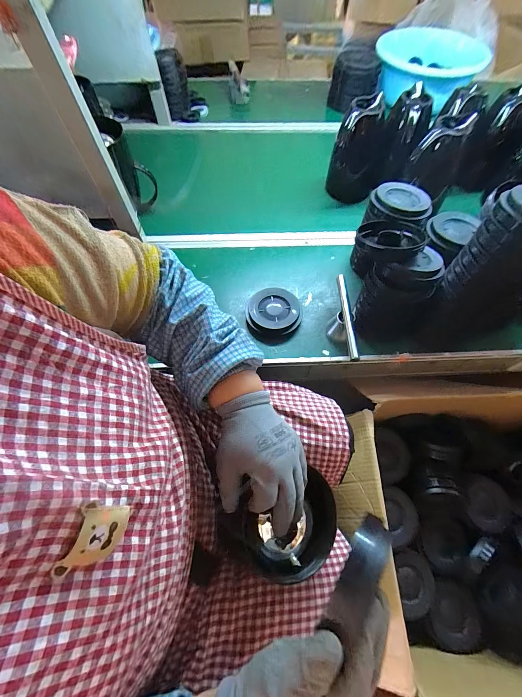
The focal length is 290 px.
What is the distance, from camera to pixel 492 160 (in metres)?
0.804

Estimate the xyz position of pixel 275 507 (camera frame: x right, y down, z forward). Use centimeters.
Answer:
(1.6, 17.0, 29.3)

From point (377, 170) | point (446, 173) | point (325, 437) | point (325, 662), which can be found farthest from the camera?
point (377, 170)

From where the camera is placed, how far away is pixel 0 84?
0.500 meters

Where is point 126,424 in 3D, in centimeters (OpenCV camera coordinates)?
(-11.0, 6.4, 23.8)

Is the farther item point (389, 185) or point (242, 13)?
point (242, 13)

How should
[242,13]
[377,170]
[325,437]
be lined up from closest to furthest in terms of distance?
[325,437]
[377,170]
[242,13]

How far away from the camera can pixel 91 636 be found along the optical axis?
0.561ft

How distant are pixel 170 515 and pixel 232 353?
16.9 cm

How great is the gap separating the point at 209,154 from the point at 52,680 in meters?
1.259

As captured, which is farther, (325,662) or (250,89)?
(250,89)

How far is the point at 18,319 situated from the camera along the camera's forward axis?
18.7 centimetres

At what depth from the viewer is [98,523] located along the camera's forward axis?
182 millimetres

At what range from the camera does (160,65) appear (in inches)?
35.54

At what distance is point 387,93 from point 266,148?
17.68 inches

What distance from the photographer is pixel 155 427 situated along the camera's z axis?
274 mm

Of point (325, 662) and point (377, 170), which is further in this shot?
point (377, 170)

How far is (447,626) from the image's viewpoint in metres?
0.541

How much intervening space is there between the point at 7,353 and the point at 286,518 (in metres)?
0.276

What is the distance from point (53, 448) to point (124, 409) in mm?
58

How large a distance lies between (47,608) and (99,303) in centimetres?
22.6

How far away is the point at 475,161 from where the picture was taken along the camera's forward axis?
0.809 m

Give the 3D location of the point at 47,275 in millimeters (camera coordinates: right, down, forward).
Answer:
(-161, -53, 231)
